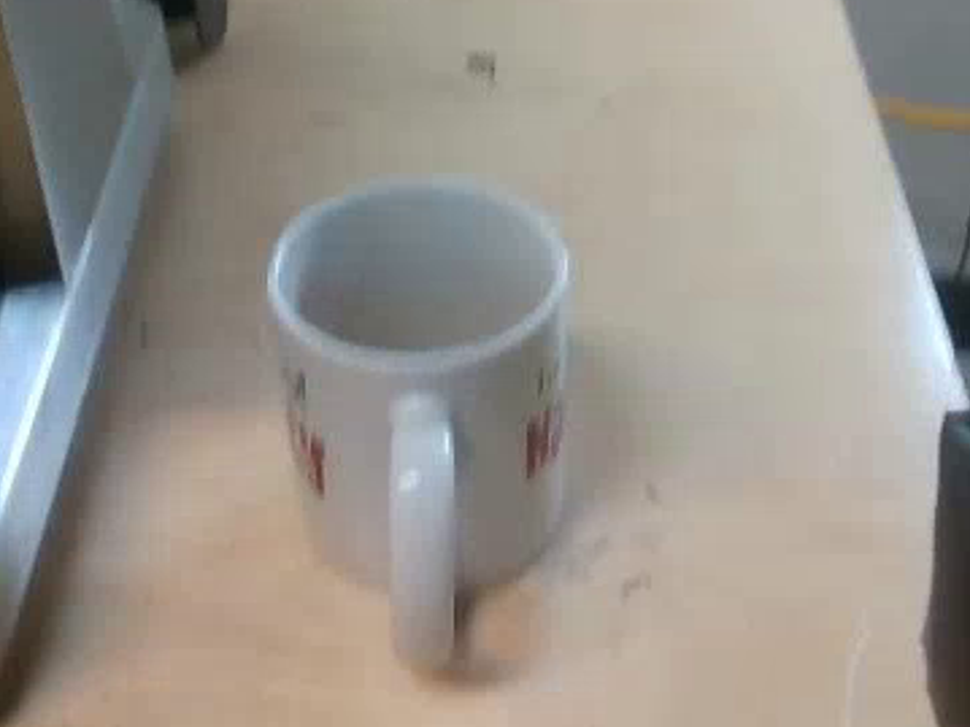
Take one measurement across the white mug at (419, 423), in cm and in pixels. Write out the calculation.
Physical size ≈ 7.5 cm
Edge pixels: (291, 435), (565, 410)
Size in the image = sqrt((565 - 291)^2 + (435 - 410)^2) = 275 px
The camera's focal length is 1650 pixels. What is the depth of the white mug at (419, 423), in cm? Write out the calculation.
Depth = focal length * physical size / size in the image = 1650 * 7.5 / 275 = 45.0 cm
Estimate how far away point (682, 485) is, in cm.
50.0
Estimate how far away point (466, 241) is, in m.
0.480
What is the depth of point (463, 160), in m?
0.644
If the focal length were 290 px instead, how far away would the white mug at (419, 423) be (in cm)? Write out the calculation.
Depth = focal length * physical size / size in the image = 290 * 7.5 / 275 = 7.9 cm
